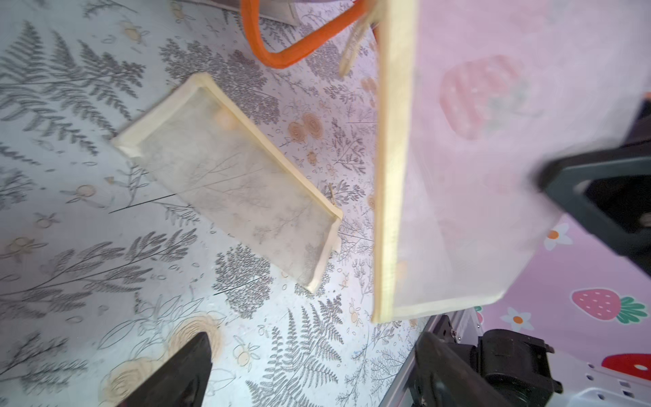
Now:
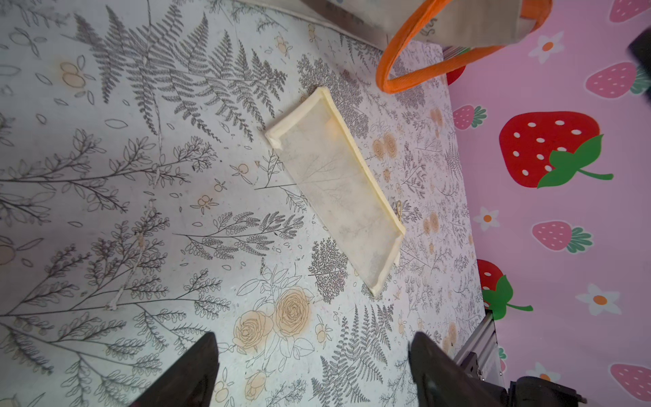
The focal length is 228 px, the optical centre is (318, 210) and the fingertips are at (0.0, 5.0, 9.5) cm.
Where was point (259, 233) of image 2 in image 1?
[125, 264]
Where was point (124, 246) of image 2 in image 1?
out of view
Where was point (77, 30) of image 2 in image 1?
out of view
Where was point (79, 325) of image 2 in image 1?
out of view
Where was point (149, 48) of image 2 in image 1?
out of view
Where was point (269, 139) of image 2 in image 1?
[119, 147]
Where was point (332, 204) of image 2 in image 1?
[238, 205]
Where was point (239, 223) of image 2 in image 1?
[88, 259]
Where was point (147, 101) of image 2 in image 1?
out of view
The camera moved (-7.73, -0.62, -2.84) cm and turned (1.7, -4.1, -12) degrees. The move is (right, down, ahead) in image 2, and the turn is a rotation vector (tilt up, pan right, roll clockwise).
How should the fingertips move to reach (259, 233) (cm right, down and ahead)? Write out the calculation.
Match in image 1: (125, 264)
Lens distortion: small
With the camera's turn undone = (125, 264) rotated by (-1.7, 4.1, 12) degrees = (143, 230)
Parallax in x = 143 − 259 = -116 px
Pixels from centre = 143 − 318 = -175 px
Depth = (focal length × move right − pixels from centre × move ahead) / parallax = (228 × (-7.73) − (-175) × (-2.84)) / (-116) = (-1762.44 − 497) / (-116) = -2259.44 / (-116) = 19.5 cm
Right of the camera ≈ -5.1 cm
Down from the camera ≈ 1.8 cm
From the fingertips = (right, down, depth) − fingertips = (-5.1, 1.8, 19.5) − (0.0, 5.0, 9.5) = (-5.1, -3.2, 10.0) cm
Between the fingers? no
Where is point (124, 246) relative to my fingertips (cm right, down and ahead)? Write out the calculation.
Match in image 1: out of view, so can't triangulate
Depth by eye ≈ 13.8 cm
Right of the camera ≈ -11.7 cm
Down from the camera ≈ 2.0 cm
From the fingertips = (right, down, depth) − fingertips = (-11.7, 2.0, 13.8) − (0.0, 5.0, 9.5) = (-11.7, -3.0, 4.3) cm
Between the fingers? no
